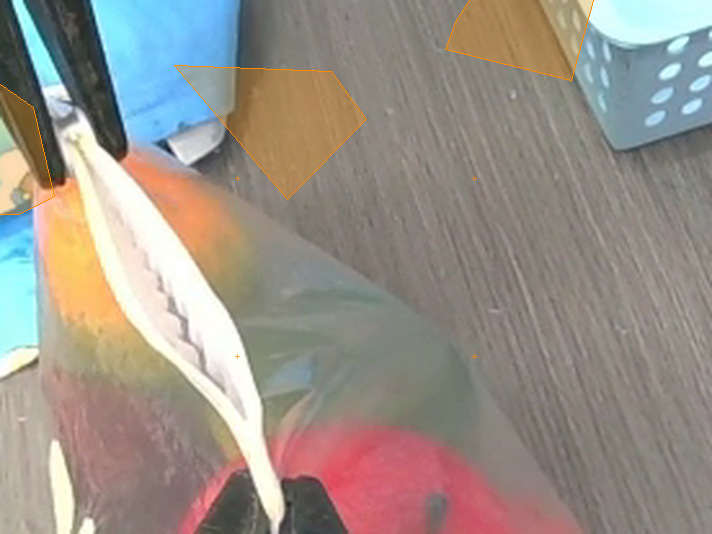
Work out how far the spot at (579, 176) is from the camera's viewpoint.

0.431 m.

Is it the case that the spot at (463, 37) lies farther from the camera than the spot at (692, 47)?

Yes.

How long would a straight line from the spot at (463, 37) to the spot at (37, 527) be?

0.281 m.

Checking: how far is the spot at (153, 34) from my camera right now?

0.441 m.

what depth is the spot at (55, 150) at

0.235 m.

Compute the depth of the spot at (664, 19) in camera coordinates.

0.459 m.

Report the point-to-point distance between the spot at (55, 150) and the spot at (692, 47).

0.238 m.

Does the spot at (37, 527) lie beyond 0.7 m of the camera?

No.

